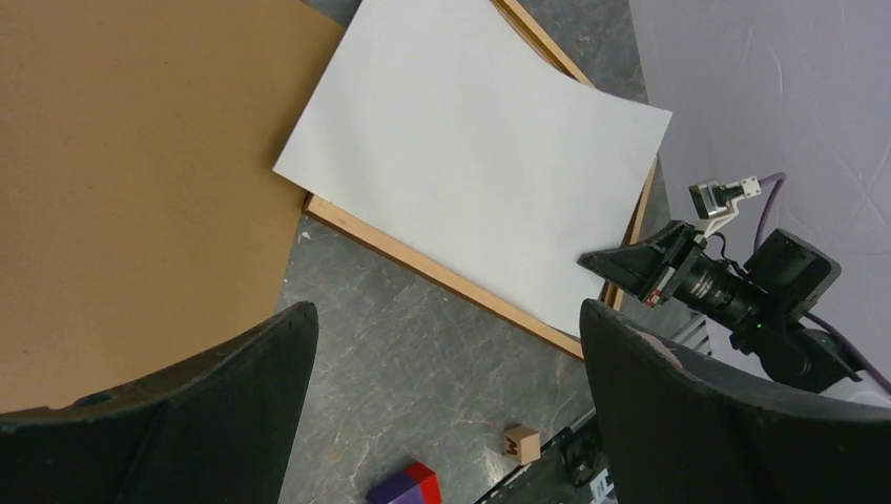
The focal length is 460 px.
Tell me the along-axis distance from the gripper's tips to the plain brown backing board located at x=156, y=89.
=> About 21.9 centimeters
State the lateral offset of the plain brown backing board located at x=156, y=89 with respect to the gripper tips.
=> 21.1 centimeters left
